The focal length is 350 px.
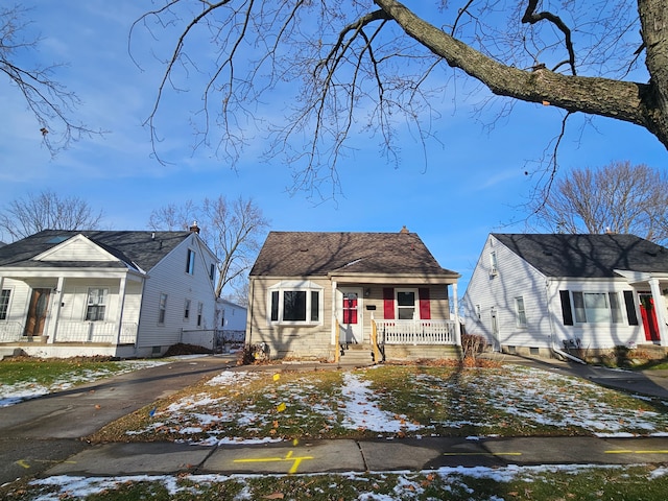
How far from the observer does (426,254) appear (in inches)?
702

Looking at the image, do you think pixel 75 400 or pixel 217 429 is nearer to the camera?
pixel 217 429

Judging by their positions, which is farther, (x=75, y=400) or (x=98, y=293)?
(x=98, y=293)

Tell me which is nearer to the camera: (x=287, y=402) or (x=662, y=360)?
(x=287, y=402)

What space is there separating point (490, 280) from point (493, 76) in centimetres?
2060

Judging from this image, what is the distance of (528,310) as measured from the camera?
57.6 feet

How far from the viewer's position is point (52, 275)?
15.0 meters

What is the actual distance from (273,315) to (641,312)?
53.5 ft

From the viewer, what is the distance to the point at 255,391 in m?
7.48

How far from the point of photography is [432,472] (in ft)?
12.0

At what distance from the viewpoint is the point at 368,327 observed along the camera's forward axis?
607 inches

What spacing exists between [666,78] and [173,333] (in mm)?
20425

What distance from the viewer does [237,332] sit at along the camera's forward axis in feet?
97.3

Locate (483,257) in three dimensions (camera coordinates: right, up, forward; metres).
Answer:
(9.66, -0.44, 22.75)

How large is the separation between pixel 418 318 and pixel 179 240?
13.5 metres

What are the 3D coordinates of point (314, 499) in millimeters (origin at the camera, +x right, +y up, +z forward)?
(-168, -2161, 3061)

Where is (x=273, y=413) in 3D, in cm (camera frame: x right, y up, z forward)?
(-100, -272, 587)

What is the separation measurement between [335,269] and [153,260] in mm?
9093

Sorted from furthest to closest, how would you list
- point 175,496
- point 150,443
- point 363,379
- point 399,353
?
point 399,353
point 363,379
point 150,443
point 175,496

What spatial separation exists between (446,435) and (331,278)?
10061 millimetres

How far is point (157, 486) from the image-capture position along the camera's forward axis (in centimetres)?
331

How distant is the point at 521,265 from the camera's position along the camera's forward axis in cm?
1823

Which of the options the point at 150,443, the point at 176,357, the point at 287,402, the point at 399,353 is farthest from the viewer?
the point at 176,357
